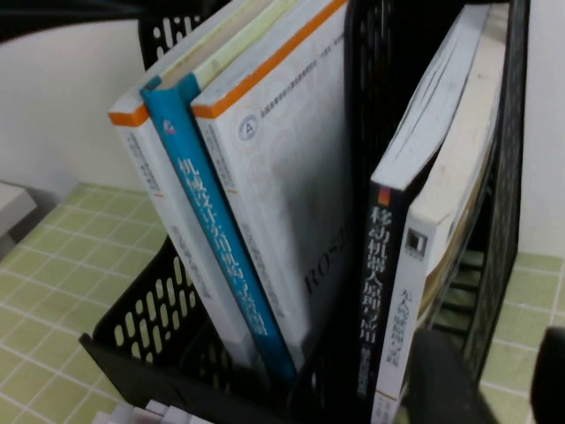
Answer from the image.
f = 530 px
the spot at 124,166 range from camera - 28.0 inches
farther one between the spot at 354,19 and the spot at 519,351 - the spot at 519,351
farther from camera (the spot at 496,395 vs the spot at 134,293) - the spot at 134,293
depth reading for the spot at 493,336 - 16.2 inches
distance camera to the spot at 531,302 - 16.8 inches
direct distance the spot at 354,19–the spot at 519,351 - 10.4 inches
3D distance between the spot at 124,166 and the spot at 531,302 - 20.2 inches
